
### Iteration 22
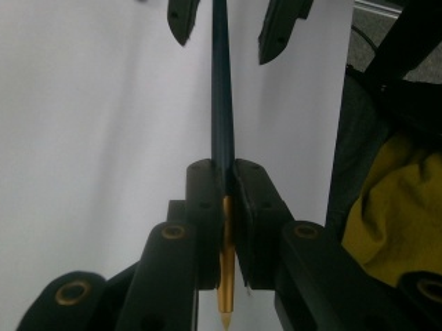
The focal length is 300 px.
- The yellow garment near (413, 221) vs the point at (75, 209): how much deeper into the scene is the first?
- ~8.8 centimetres
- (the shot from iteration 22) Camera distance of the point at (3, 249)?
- ~15.6 centimetres

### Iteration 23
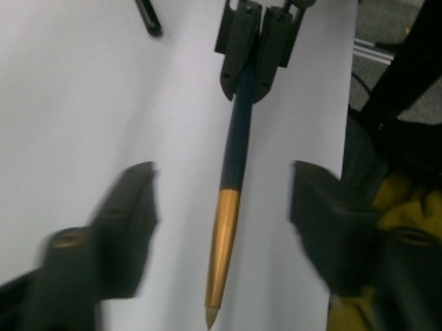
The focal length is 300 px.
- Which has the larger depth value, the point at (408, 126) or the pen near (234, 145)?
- the point at (408, 126)
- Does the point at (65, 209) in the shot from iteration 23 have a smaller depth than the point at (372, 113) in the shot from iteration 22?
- yep
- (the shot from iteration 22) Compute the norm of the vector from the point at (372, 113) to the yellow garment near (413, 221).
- ~12.0 centimetres

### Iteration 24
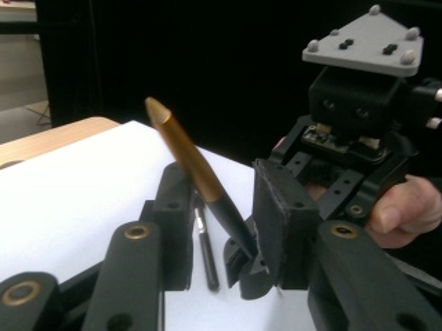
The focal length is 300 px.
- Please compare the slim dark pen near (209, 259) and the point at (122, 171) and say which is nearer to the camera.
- the slim dark pen near (209, 259)

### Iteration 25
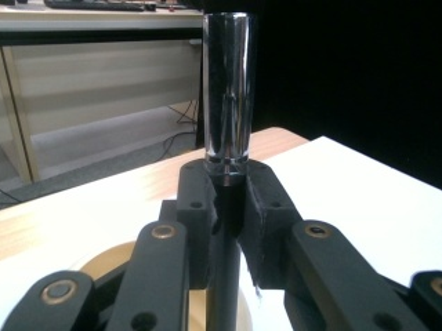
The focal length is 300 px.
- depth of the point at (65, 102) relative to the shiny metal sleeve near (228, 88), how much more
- ~121.8 centimetres
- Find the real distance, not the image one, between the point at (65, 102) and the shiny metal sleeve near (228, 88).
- ~143.2 centimetres
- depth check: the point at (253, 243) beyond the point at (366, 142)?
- nope
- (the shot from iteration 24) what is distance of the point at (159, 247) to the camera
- ~6.4 centimetres
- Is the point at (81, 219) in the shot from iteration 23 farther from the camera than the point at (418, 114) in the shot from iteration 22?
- nope
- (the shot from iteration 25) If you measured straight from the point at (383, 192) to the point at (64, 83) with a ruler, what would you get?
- ~128.5 centimetres
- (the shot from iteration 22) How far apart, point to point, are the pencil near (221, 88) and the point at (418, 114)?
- ~25.9 centimetres
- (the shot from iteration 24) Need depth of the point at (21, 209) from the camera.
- ~33.4 centimetres
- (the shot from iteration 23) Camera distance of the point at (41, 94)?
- ~19.7 centimetres
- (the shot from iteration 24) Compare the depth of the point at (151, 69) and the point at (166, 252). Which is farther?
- the point at (151, 69)
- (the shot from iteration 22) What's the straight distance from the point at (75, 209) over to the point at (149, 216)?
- ~4.4 centimetres
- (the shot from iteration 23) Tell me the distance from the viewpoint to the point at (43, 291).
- ~5.0 centimetres
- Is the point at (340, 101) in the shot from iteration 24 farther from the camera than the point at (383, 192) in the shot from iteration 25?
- nope
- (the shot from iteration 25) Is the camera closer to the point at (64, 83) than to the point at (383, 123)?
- nope
